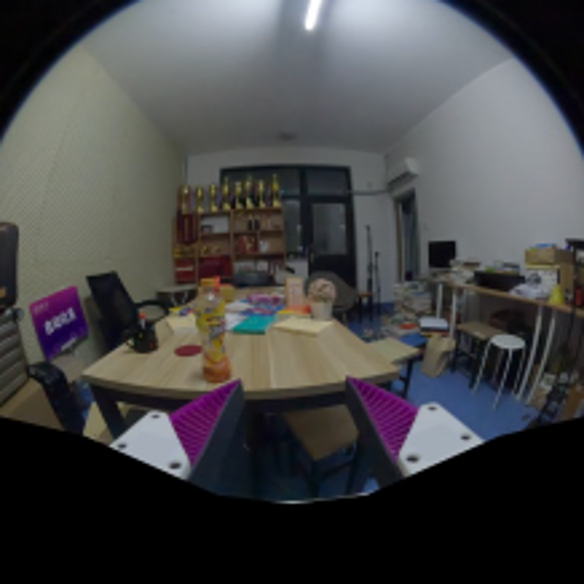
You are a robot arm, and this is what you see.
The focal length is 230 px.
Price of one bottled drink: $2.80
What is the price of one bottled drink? One bottled drink costs $2.80.
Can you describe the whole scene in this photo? A cluttered room with a blue floor has a light wooden table in the middle, holding a bottle of orange drink, papers and other small items. Behind it stands a shelving unit topped with a row of gold trophies, and a crowded desk with a monitor runs along the right side. Two gripper fingers with purple ridged pads reach in from the bottom.
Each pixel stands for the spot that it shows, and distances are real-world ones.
Please compute the straight-line distance between point [472, 269] and point [403, 301]. Point [403, 301] lies at a distance from point [472, 269] of about 1.00 m.
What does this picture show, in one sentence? It shows a wide-angle view of a cluttered office-like room, with a gripper in front of a wooden table that has a drink bottle and papers on it.
Compared with point [127, 178], is the long wooden table located at [274, 362] closer to the camera? True or false? True
